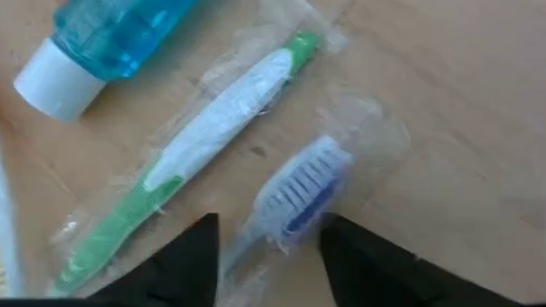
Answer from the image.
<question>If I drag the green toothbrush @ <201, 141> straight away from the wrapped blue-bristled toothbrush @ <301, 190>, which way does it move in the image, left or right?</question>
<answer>left</answer>
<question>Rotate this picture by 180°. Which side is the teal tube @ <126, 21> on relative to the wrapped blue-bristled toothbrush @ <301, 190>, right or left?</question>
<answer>right</answer>
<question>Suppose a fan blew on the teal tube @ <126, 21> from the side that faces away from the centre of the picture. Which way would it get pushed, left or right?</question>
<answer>right</answer>
